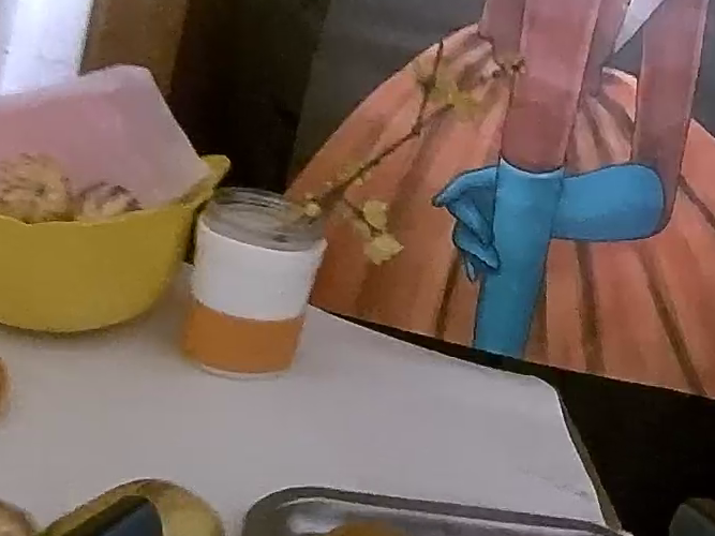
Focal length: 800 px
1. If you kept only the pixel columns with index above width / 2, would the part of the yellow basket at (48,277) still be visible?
no
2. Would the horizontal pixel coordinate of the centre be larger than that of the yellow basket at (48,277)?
yes
